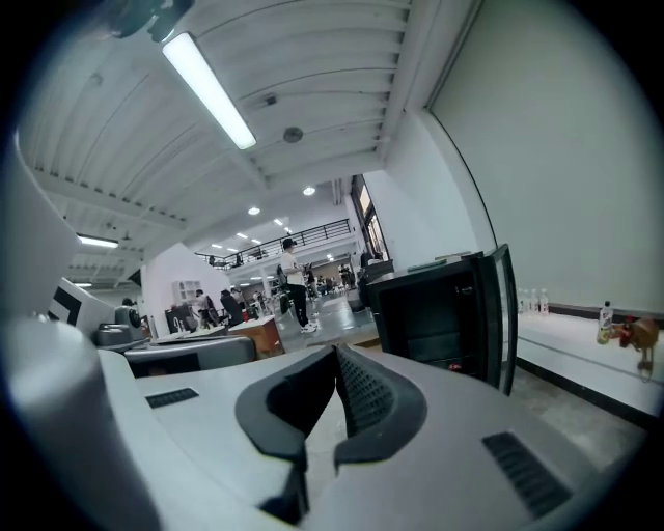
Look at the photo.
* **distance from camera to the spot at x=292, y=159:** 7.3 ft
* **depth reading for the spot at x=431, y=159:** 4.6 ft
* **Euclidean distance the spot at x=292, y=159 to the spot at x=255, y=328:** 8.8 ft
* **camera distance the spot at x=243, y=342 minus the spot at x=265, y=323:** -6.5 ft
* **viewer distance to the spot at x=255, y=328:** 6.6 ft
